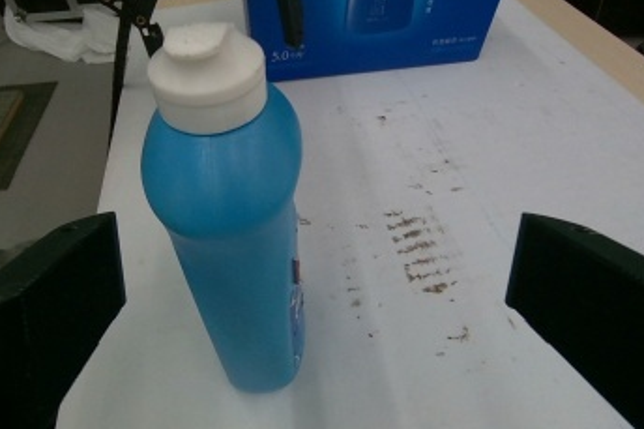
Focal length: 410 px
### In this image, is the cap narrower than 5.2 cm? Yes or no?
Yes.

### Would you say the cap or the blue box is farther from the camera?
The blue box.

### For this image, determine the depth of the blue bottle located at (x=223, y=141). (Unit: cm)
Approximately 11.3 cm.

